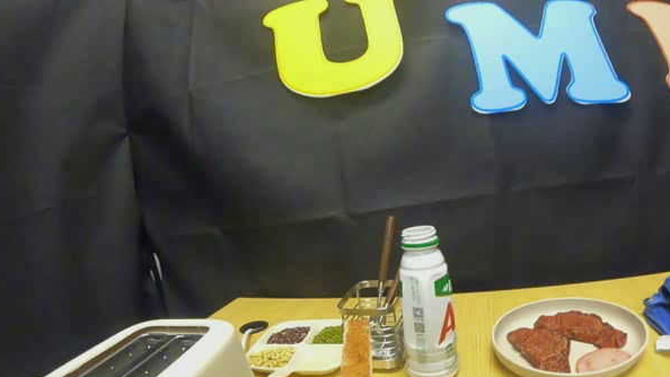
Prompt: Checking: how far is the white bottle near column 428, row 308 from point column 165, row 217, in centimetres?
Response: 69.5

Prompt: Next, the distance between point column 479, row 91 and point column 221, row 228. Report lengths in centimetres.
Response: 62.5

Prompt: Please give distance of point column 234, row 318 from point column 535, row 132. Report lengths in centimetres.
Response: 70.4

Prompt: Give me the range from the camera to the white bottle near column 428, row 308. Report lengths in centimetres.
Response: 33.5

